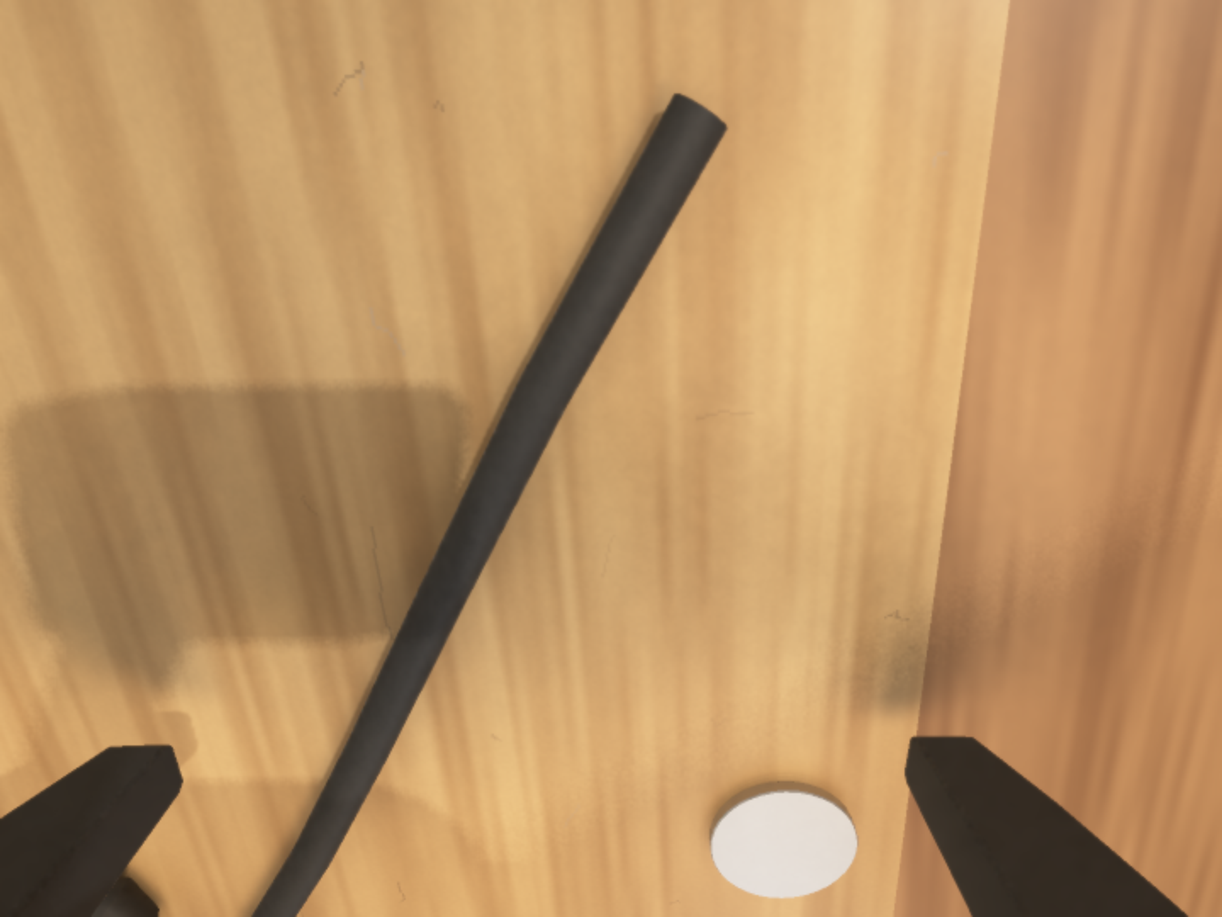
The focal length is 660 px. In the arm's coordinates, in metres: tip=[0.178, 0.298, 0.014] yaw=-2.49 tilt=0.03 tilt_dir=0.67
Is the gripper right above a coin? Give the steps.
Coin: at (783, 839)
Spot straight below the gripper: (551, 701)
Offset right in the image ≈ 0.034 m
Offset up in the image ≈ -0.023 m
Image right, in the arm's axes = (cos(yaw), sin(yaw)) = (cos(-2.49), sin(-2.49)) = (-0.795, -0.606)
Image up, in the arm's axes = (-sin(yaw), cos(yaw)) = (0.606, -0.795)
Move = offset right × image right + offset up × image up = 0.034 × (-0.795, -0.606) + (-0.023) × (0.606, -0.795) = (-0.041, -0.002) m
Goal = tip + move = (0.178, 0.298) + (-0.041, -0.002) = (0.137, 0.296) m
Distance to move = √((-0.041)² + (-0.002)²) = 0.041 m
Lined up (within 0.02 m)? 0.041 ≥ 0.02, so no
